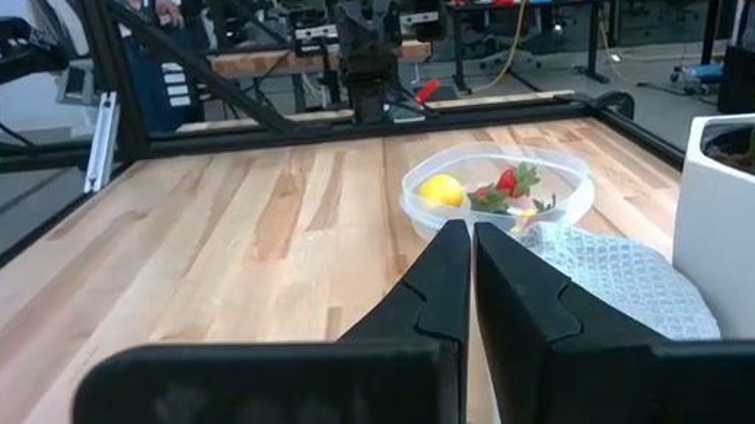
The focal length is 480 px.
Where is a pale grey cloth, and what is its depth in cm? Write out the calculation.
Position in the image: (621, 271)
Endpoints: (541, 223), (717, 329)
Size in the image = √((717 - 541)² + (329 - 223)²) = 205 px
Real size ≈ 12.5 cm
Depth = focal length · real size / size in the image = 480 · 12.5 / 205 = 29.3 cm
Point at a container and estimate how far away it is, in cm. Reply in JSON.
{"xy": [472, 162], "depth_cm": 53.2}
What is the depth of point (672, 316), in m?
0.25
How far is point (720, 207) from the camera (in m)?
0.25
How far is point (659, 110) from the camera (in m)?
3.45
